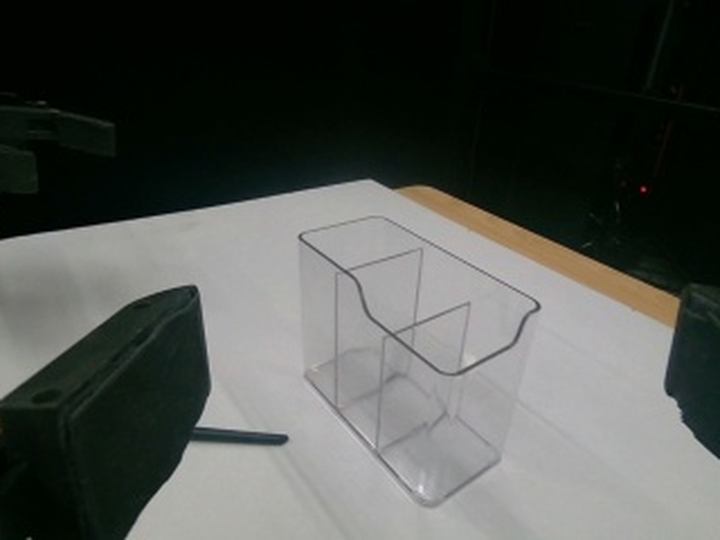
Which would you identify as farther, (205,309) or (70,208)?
(70,208)

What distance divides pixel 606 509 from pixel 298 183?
1115 millimetres

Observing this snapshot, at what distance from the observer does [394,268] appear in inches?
10.83

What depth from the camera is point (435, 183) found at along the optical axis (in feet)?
4.990

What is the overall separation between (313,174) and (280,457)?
1071 mm

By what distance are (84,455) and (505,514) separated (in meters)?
0.231

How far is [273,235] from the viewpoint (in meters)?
0.521

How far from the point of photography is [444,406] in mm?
207

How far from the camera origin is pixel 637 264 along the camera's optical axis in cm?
193.1

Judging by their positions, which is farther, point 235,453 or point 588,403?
point 588,403

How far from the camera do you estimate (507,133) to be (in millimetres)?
1577

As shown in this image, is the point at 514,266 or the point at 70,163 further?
the point at 70,163

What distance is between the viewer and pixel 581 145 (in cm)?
149.5

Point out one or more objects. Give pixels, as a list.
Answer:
- box (421, 347)

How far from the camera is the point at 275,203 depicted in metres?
0.598

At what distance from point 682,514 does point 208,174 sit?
3.518 ft

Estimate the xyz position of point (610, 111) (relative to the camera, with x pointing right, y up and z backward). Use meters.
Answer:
(0.749, 0.474, -1.407)

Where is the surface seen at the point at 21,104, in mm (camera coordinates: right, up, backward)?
(-233, 114, -350)
